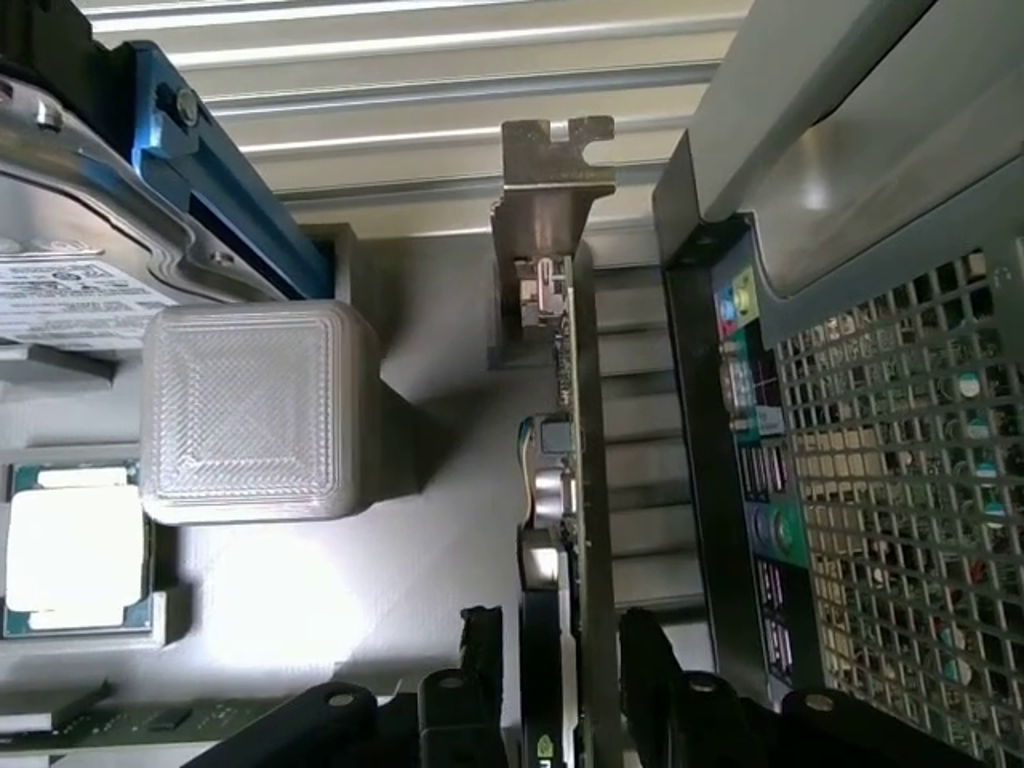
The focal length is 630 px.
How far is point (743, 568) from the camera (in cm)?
20.1
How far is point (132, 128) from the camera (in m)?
0.10
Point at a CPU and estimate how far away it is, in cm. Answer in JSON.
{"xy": [72, 552], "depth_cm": 19.8}
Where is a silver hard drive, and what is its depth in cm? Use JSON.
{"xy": [63, 240], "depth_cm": 11.0}
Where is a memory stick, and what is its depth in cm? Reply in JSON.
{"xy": [143, 719], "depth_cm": 19.7}
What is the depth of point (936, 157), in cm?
10.5
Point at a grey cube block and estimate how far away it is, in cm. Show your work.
Position in the image: (248, 407)
Edges: (143, 417), (379, 407)
Span in pixels = √((379 − 143)² + (417 − 407)²) = 236 px
Real span ≈ 3.0 cm
Depth = focal length × real span ÷ span in pixels = 630 × 3.0 ÷ 236 = 8.0 cm
